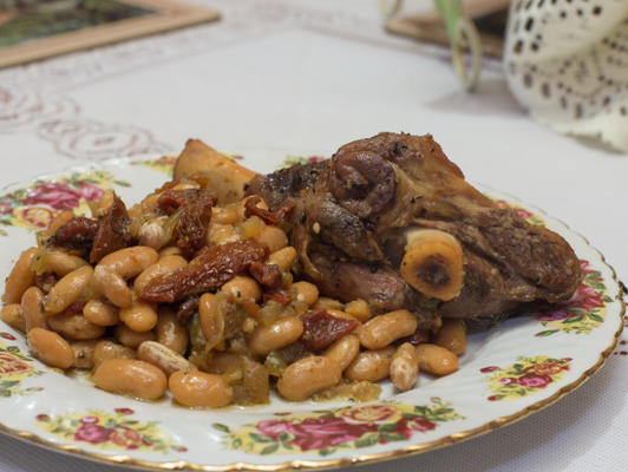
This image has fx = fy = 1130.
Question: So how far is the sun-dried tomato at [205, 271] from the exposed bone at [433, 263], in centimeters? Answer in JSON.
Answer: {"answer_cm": 8.5}

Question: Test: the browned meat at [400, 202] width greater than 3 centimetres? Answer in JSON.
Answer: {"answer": true}

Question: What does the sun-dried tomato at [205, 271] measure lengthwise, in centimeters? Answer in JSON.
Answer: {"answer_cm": 5.0}

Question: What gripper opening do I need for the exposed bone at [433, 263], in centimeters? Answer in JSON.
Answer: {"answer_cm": 2.4}

